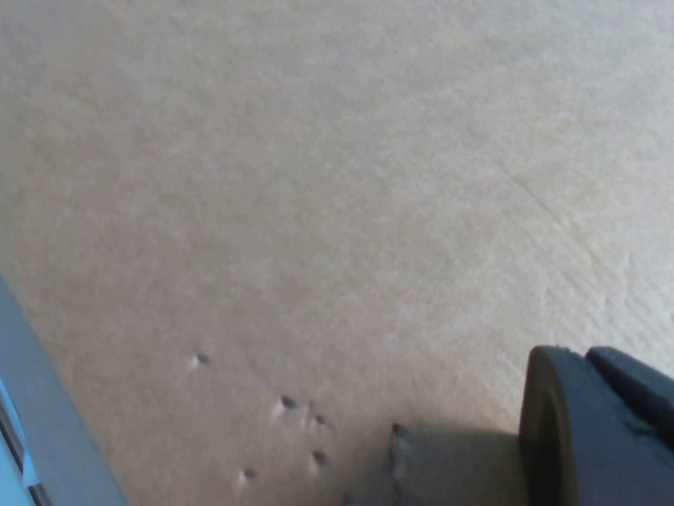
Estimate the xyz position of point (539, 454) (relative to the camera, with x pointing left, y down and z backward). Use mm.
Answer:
(-35, 32, -106)

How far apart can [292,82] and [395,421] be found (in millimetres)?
94

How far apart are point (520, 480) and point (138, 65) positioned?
127 millimetres

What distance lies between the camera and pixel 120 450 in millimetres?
105

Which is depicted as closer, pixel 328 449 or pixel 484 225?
pixel 328 449

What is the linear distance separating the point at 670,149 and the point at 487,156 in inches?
2.63

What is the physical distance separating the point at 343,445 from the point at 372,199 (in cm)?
6.1

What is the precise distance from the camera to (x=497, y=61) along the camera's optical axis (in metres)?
0.20

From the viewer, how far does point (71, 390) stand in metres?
0.11

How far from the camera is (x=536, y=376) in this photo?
11.0 centimetres

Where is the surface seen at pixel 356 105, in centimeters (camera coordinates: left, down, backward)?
(-0.7, -4.2, -17.1)

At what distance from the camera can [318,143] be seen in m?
0.16

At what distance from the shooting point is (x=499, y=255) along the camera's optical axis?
152 millimetres

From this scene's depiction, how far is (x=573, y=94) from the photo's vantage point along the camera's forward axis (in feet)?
0.66

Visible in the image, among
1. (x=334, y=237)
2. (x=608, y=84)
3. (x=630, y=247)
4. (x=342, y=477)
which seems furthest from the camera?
(x=608, y=84)

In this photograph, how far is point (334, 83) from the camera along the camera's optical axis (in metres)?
0.17

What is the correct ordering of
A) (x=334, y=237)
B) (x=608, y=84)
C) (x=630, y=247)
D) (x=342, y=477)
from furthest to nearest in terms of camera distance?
1. (x=608, y=84)
2. (x=630, y=247)
3. (x=334, y=237)
4. (x=342, y=477)

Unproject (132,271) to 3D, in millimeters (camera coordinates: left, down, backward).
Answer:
(38, 2, -124)

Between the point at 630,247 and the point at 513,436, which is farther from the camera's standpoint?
the point at 630,247

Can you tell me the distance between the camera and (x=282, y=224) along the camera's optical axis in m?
0.14

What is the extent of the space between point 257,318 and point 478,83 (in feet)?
0.36

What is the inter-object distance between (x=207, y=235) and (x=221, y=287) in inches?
0.51
